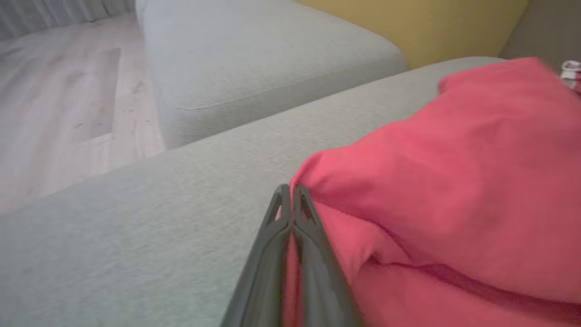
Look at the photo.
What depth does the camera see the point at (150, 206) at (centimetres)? 18.1
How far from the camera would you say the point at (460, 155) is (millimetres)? 115
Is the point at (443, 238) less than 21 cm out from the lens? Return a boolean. true
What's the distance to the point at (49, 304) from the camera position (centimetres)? 13.0
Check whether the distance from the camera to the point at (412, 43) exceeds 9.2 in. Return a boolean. true
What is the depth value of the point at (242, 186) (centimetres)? 18.9
